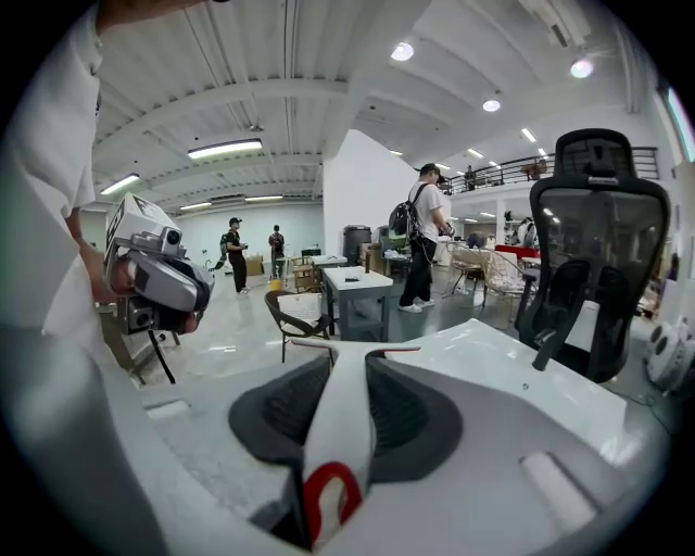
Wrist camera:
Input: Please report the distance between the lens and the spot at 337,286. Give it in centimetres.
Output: 115.2 cm.
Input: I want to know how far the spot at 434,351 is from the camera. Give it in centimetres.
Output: 42.7 cm.
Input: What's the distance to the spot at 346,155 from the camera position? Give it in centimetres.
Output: 300.2 cm.
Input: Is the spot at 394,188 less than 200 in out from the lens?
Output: Yes.
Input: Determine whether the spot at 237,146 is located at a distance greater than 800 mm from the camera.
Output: Yes.
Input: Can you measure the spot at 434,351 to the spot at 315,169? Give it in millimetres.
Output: 4731 mm.
